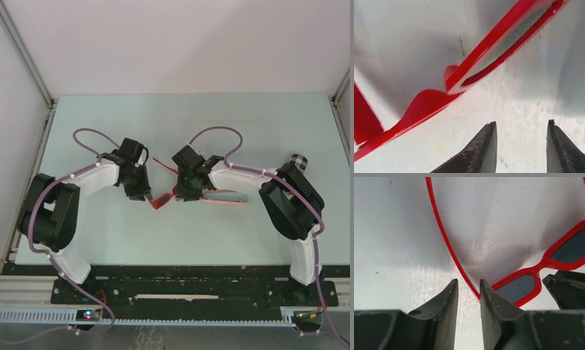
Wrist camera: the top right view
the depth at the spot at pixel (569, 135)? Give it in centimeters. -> about 15.6 cm
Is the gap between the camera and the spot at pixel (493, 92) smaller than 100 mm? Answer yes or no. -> no
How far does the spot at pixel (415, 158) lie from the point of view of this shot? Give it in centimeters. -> about 22.2 cm
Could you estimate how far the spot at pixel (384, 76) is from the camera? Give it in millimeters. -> about 198 mm
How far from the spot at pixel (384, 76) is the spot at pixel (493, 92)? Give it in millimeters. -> about 68 mm
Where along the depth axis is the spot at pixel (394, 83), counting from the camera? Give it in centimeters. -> about 19.6 cm
